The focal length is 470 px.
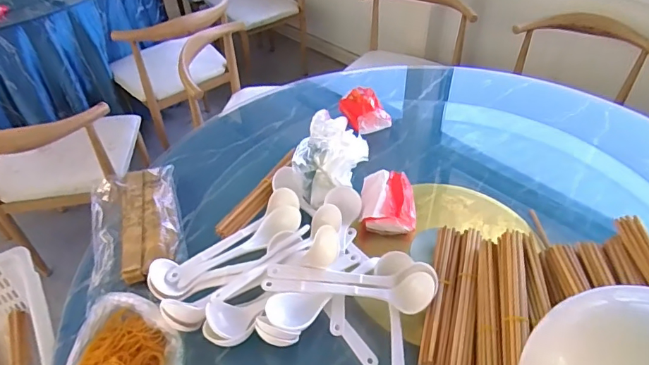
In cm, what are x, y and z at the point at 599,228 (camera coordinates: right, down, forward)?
(58.3, 9.8, 98.8)

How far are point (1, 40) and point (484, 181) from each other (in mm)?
1678

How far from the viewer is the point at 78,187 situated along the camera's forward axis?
157.2 cm

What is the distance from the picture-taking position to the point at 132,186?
40.14 inches

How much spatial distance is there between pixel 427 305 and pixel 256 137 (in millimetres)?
629

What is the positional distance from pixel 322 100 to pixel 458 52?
984 millimetres

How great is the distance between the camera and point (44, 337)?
1.002 m

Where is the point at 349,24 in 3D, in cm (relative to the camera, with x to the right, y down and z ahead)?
(14.0, -88.8, 261.8)

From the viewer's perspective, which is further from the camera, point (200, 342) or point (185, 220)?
point (185, 220)

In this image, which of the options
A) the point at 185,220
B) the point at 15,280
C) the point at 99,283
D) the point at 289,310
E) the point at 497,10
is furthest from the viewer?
the point at 497,10

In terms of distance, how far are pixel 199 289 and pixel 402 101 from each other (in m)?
0.767

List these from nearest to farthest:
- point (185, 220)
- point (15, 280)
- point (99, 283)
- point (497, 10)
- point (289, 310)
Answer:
1. point (289, 310)
2. point (99, 283)
3. point (185, 220)
4. point (15, 280)
5. point (497, 10)

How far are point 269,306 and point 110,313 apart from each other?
11.76 inches

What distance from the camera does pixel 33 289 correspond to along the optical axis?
103.7 centimetres

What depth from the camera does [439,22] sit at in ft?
6.775

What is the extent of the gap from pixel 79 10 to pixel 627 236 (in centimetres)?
191.5

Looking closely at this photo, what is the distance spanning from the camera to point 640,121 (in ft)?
4.034

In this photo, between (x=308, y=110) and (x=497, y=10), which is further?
(x=497, y=10)

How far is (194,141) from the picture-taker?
116.2 cm

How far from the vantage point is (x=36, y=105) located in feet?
5.882

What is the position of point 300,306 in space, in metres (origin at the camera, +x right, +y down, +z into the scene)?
(-0.039, 0.200, 0.756)

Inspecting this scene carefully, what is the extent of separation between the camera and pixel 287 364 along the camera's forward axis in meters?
0.809
